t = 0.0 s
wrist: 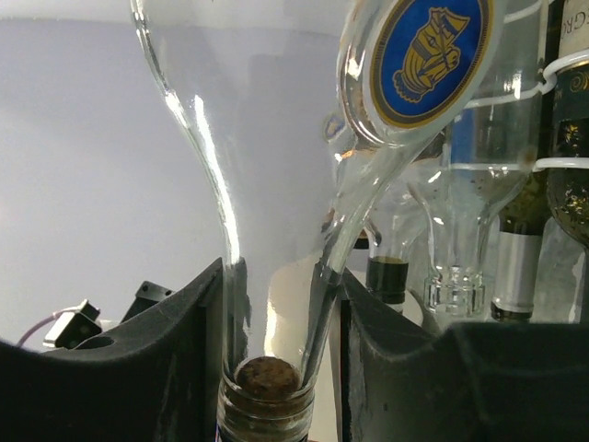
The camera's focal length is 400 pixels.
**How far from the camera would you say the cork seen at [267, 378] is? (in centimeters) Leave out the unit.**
11.2

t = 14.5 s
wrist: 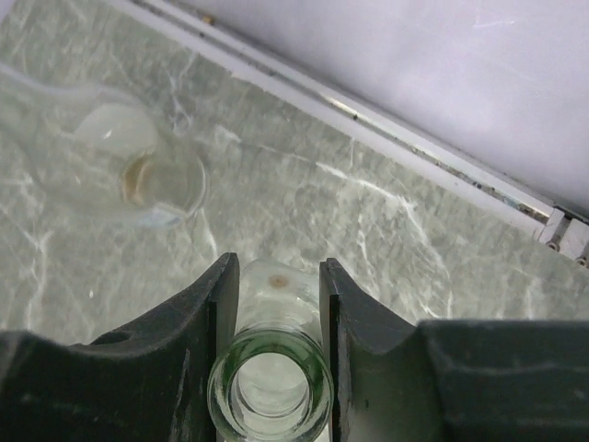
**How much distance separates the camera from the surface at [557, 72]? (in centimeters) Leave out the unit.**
25.4

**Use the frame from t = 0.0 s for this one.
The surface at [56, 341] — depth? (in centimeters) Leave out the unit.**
42.0

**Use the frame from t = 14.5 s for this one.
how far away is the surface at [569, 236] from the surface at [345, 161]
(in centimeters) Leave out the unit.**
22.2

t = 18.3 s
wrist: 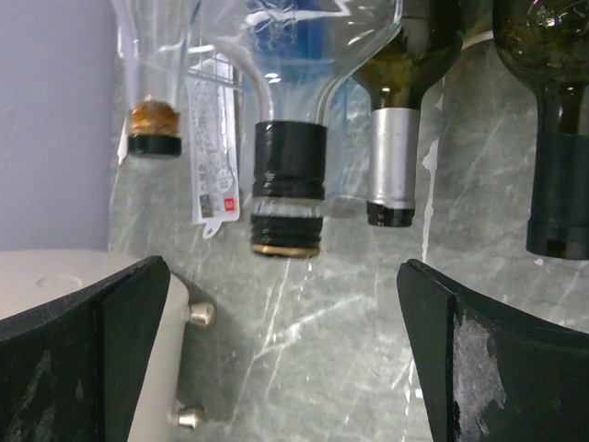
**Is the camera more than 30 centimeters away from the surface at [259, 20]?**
no

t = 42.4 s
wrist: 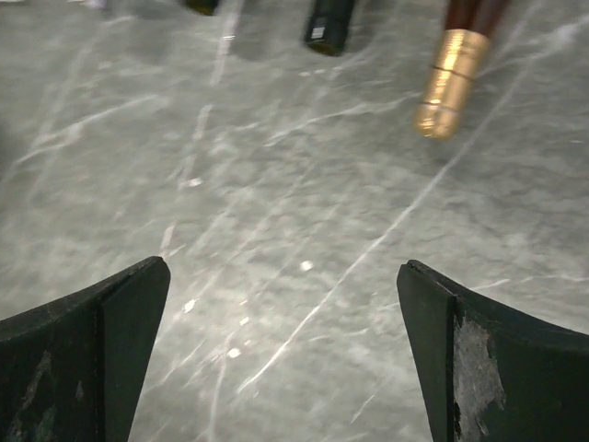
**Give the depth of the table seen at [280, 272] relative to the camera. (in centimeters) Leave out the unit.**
31.3

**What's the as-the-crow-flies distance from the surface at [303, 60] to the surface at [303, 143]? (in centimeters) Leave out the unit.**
6.2

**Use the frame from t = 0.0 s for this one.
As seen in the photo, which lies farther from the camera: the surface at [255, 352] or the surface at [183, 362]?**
surface at [255, 352]

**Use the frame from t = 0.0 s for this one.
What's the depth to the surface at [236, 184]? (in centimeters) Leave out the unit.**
10.8

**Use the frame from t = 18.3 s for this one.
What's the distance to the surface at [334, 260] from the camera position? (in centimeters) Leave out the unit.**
32.6

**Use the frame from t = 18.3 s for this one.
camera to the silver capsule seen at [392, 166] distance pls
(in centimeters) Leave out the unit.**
23.1

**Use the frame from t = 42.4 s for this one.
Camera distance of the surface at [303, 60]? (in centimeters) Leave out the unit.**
30.0

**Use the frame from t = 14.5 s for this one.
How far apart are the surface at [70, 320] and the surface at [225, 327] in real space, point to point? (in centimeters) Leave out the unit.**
34.3

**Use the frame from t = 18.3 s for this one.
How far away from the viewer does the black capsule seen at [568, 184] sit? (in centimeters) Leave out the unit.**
17.5

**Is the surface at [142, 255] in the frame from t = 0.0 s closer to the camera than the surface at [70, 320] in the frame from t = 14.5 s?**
no

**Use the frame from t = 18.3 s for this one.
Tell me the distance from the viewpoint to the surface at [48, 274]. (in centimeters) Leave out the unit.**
40.0

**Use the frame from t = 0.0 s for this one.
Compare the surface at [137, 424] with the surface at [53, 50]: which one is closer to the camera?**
surface at [137, 424]

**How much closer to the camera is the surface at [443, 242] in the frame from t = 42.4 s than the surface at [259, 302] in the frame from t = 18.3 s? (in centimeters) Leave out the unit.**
10.1

